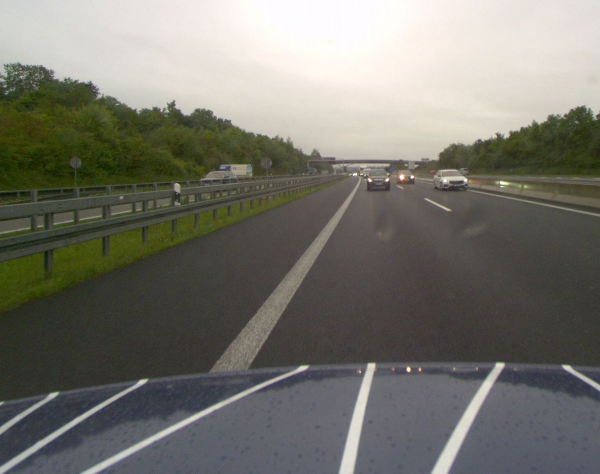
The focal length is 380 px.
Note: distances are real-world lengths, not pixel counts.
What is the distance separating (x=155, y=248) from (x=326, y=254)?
13.8ft

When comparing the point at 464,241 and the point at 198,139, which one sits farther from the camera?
the point at 198,139

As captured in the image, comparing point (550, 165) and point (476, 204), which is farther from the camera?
point (550, 165)

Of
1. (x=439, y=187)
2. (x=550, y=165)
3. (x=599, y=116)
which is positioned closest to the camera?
(x=439, y=187)

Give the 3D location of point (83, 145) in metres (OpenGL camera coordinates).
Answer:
(-16.54, 7.49, -33.10)

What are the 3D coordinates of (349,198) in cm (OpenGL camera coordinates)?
(308, 226, -2194)

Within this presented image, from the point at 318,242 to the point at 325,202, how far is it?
1104 centimetres

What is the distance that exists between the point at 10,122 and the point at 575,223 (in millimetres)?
37523

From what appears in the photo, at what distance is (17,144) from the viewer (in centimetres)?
2843

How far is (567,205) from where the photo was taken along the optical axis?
42.5 feet

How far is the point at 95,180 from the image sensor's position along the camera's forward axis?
108 ft

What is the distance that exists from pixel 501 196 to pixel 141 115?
80347mm

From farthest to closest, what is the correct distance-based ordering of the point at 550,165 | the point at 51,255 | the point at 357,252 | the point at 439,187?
the point at 550,165 > the point at 439,187 > the point at 357,252 > the point at 51,255

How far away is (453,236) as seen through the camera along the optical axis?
8747 mm

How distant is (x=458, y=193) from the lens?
22553 mm

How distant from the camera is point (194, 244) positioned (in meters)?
9.77

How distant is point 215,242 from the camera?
988 cm

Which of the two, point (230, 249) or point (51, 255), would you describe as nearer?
point (51, 255)

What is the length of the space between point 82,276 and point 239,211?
10.2 metres

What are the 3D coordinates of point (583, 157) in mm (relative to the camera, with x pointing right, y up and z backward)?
(47150, 12564, -54232)

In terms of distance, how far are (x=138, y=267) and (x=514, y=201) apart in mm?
15108

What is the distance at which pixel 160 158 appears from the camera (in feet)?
140

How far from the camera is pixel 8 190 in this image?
25570 mm
